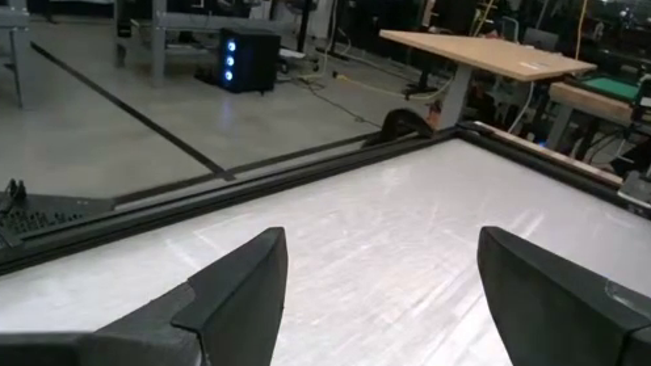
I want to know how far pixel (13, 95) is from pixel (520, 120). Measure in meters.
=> The distance is about 2.764 m.
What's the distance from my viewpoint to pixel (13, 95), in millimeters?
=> 2343 mm from the camera.
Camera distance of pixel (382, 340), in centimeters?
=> Somewhere near 30.7 cm.
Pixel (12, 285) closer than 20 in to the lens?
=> yes
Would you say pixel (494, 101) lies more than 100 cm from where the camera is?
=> yes
